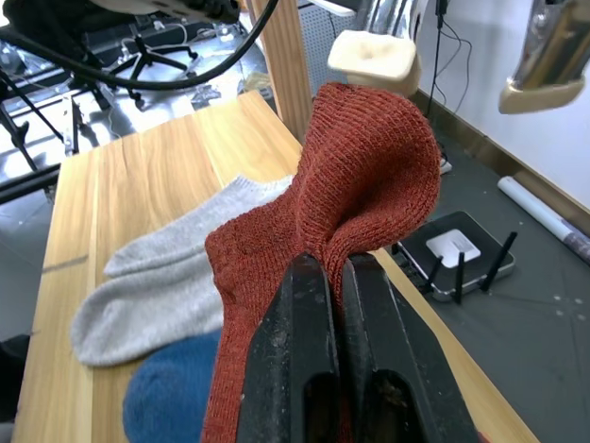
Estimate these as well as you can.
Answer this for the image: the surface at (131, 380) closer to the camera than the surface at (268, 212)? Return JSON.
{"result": false}

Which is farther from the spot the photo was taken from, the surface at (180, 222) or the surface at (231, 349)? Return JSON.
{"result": "surface at (180, 222)"}

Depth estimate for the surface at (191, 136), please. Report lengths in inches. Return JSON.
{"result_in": 20.4}

